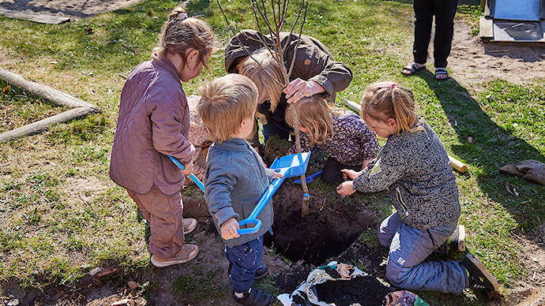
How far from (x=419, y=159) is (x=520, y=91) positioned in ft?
10.3

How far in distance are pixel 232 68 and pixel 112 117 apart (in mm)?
2020

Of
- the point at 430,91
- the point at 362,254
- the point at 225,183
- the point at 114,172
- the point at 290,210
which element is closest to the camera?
the point at 225,183

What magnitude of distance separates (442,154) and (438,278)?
0.85 meters

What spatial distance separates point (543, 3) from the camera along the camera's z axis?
6090 millimetres

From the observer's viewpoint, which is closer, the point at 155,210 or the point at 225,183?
the point at 225,183

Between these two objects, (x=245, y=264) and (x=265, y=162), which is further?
(x=265, y=162)

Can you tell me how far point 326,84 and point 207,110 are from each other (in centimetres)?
117

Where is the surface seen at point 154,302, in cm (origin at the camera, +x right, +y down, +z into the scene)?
(-84, 107, 263)

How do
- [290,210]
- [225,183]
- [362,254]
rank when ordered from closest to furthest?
[225,183], [362,254], [290,210]

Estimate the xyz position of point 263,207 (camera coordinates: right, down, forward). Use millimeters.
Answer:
(-52, 316, 2123)

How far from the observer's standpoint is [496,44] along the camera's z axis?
5.76m

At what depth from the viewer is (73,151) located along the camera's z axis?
156 inches

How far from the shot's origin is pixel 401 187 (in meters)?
2.64

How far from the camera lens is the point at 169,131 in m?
2.19

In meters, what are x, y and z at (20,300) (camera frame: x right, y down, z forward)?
(-1.83, 1.07, 2.68)

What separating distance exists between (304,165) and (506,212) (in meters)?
1.94

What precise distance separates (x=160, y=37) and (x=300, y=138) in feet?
5.34

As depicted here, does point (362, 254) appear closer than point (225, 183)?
No

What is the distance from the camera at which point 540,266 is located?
2.72 m

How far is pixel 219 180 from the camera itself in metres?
1.99

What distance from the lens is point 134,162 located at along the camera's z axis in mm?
2340

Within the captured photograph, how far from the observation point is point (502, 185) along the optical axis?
339 cm
